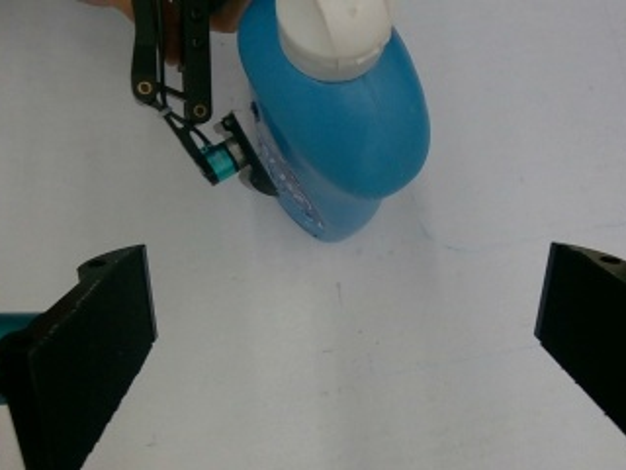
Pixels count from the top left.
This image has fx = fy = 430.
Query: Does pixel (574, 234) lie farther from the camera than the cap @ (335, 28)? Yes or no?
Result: Yes.
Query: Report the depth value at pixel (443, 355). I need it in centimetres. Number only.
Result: 28.9
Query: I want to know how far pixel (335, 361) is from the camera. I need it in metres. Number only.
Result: 0.284
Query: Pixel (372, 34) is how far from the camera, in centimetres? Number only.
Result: 11.3
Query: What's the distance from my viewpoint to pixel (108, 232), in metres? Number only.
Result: 0.287
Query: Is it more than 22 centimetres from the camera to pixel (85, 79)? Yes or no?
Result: Yes.
